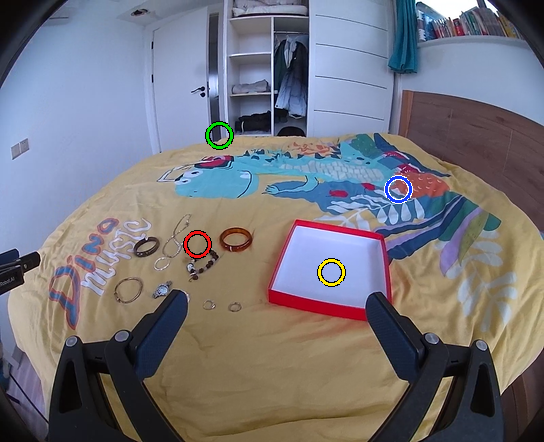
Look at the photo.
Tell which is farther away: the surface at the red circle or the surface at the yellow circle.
the surface at the red circle
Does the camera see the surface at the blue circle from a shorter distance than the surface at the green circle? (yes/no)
yes
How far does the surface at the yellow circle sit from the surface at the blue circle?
roughly 19.9 in
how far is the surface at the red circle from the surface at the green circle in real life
roughly 77.3 in
